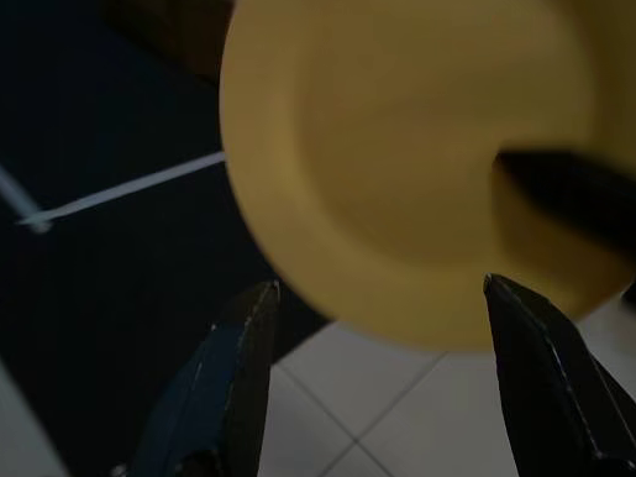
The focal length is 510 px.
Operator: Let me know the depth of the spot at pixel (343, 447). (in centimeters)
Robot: Close to 88.3 cm.
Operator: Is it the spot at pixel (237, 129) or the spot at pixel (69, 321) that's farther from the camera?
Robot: It's the spot at pixel (69, 321).
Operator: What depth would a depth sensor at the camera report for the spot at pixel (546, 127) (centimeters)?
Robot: It's about 18.3 cm away.
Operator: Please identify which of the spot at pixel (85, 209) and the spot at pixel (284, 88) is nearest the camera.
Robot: The spot at pixel (284, 88) is closer to the camera.
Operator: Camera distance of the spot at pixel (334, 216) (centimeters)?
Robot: 22.0 cm, roughly.
